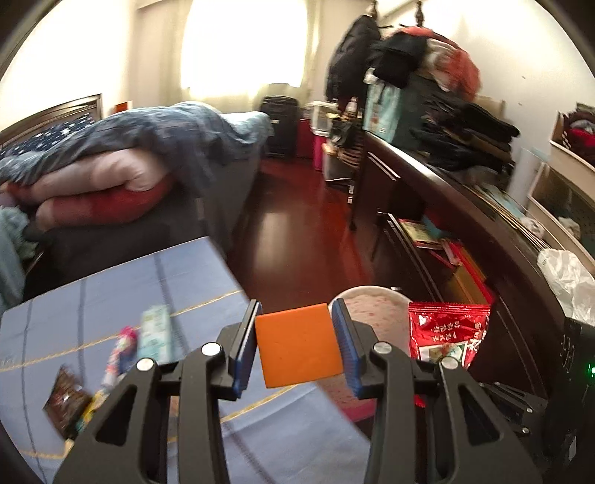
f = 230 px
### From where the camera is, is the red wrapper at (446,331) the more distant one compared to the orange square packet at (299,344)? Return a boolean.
true

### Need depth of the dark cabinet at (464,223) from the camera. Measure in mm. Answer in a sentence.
From the viewpoint of this photo, the dark cabinet at (464,223) is 450 mm away.

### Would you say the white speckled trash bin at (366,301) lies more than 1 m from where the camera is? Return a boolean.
false

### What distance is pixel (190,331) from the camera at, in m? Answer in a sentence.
Seen from the camera, pixel (190,331) lies at a depth of 0.255 m.

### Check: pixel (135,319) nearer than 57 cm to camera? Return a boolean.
true

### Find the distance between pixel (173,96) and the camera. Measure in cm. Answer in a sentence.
Pixel (173,96) appears at a camera distance of 217.0 cm.

